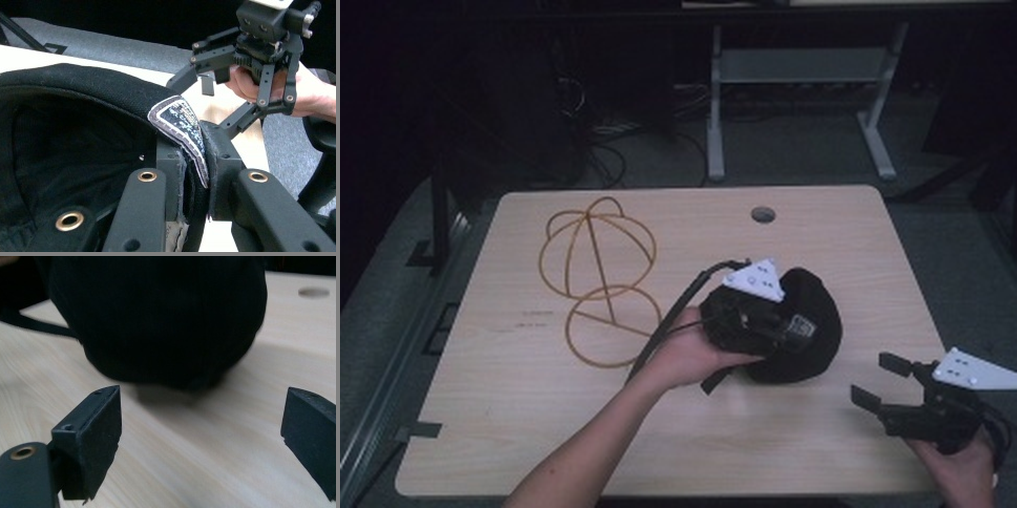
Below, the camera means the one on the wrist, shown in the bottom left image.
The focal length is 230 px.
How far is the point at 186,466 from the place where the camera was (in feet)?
0.573

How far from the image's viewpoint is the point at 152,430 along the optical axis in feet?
0.681

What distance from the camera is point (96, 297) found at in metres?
0.144

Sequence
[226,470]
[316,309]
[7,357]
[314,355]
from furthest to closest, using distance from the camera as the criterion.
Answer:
[7,357], [316,309], [314,355], [226,470]

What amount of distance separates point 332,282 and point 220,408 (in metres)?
0.345

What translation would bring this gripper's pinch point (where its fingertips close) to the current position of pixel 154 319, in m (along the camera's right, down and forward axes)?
(-0.022, -0.045, 0.029)

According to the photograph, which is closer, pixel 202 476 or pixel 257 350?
pixel 202 476

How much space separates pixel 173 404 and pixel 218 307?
0.114 metres

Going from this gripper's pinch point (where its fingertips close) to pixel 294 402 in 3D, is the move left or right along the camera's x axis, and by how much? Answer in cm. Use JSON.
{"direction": "right", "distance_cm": 3.5}

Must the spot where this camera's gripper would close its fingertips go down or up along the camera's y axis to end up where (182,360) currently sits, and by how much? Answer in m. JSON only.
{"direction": "up", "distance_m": 0.021}

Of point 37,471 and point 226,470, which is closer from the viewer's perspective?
point 37,471

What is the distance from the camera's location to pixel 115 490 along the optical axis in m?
0.172

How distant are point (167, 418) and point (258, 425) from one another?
8.2 centimetres

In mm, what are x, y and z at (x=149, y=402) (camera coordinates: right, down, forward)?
(-19, 21, 237)

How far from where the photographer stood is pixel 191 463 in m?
0.176

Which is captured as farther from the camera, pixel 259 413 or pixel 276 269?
pixel 276 269

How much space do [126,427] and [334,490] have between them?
175 millimetres

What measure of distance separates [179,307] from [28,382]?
26.6 cm

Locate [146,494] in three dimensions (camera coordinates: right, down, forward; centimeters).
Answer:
(-1.5, 8.1, 16.4)

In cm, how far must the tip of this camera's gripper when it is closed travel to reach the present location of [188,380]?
6.1

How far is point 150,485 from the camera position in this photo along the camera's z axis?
6.66 inches

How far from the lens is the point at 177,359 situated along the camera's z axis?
15.7 cm

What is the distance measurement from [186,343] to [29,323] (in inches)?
9.37

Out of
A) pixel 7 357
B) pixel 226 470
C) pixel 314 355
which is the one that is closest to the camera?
pixel 226 470

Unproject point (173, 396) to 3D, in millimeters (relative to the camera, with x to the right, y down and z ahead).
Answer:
(6, 15, 237)

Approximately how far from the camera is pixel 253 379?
232 millimetres

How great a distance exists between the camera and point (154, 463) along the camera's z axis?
7.18 inches
